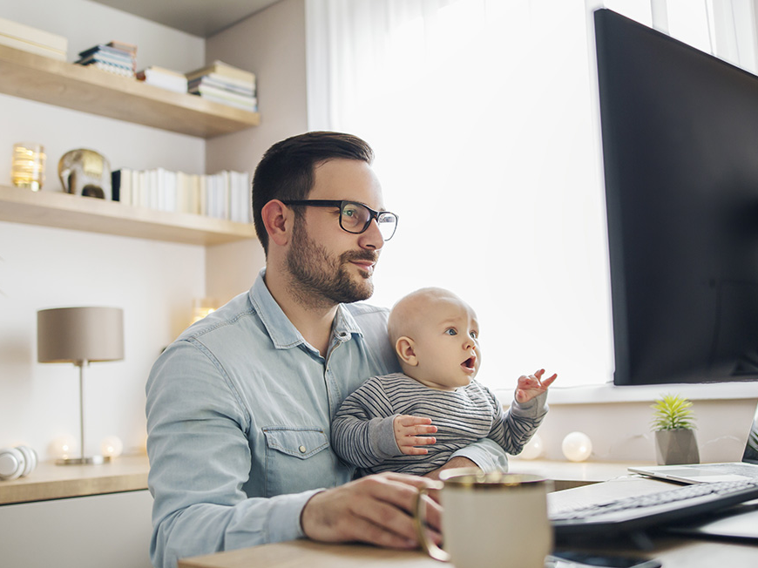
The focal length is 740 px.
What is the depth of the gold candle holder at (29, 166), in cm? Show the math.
Endpoints: (31, 142), (31, 190)
Real span: about 19.1 cm
Span in pixels = 190 - 142 = 48 px
Distance = focal length * real span / span in pixels = 740 * 19.1 / 48 = 294.5 cm
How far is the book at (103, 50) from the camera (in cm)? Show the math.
Endpoints: (78, 54), (131, 53)
Real span: about 22.6 cm
Span in pixels = sqrt((131 - 78)^2 + (54 - 53)^2) = 53 px
Distance = focal length * real span / span in pixels = 740 * 22.6 / 53 = 315.5 cm
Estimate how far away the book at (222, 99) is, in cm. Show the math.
Endpoints: (188, 89), (256, 105)
Real span: about 32.9 cm
Span in pixels = sqrt((256 - 188)^2 + (105 - 89)^2) = 70 px
Distance = focal length * real span / span in pixels = 740 * 32.9 / 70 = 347.8 cm
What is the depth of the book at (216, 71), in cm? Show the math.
Endpoints: (187, 72), (256, 79)
Real span: about 32.9 cm
Span in pixels = sqrt((256 - 187)^2 + (79 - 72)^2) = 69 px
Distance = focal length * real span / span in pixels = 740 * 32.9 / 69 = 352.8 cm
